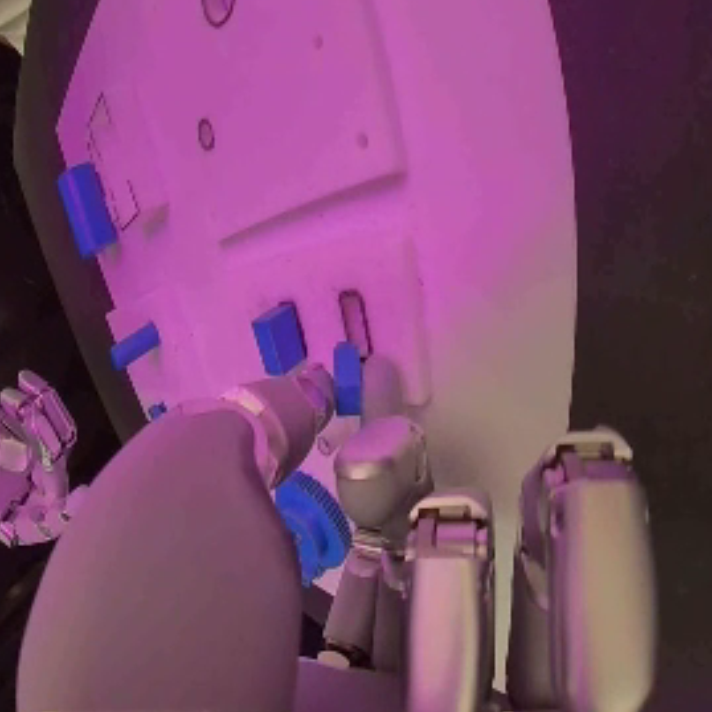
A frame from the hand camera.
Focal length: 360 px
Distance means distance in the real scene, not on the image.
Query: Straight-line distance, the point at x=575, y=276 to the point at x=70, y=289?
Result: 23 inches
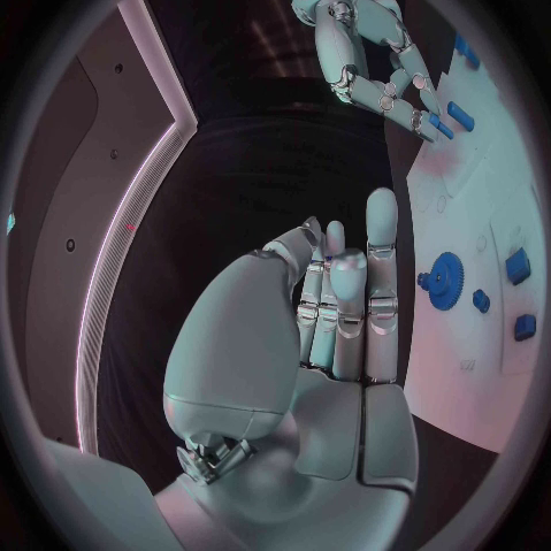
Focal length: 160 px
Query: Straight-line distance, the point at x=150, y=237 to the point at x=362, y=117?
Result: 65 inches
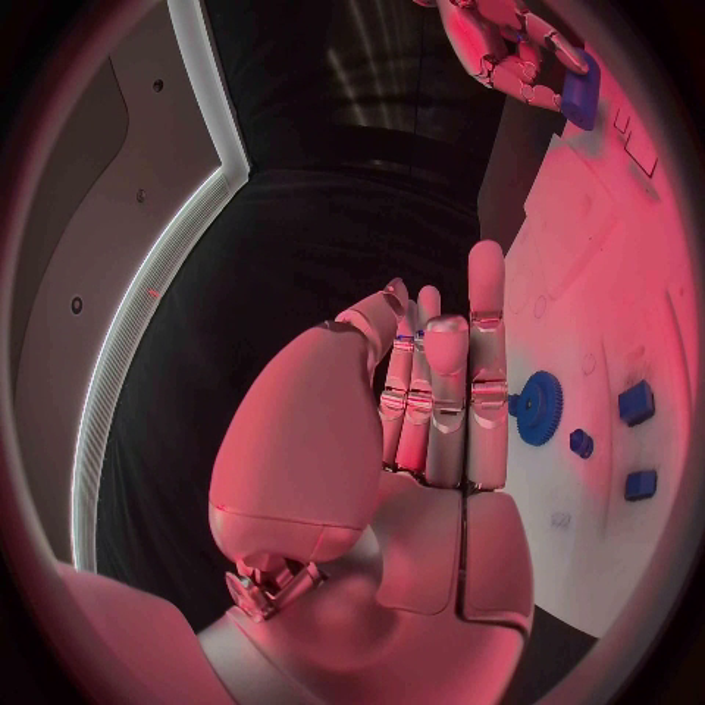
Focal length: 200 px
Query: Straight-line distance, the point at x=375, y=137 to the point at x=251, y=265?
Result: 35 inches
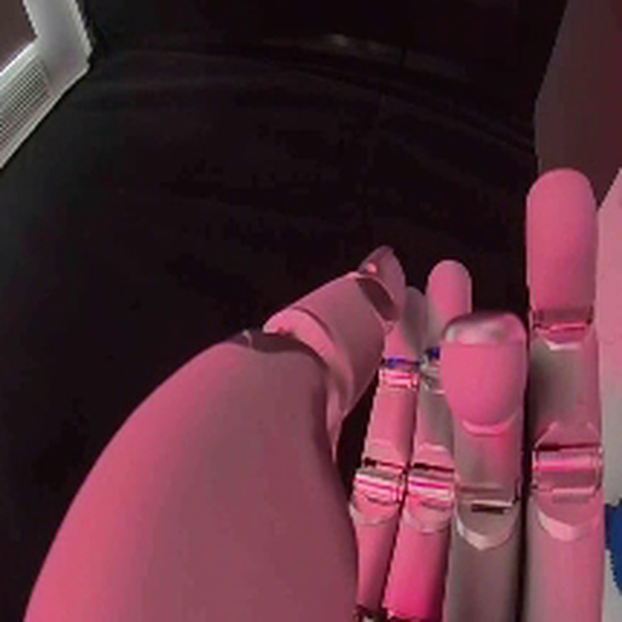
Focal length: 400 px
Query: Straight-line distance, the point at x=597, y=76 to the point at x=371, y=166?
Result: 24 inches
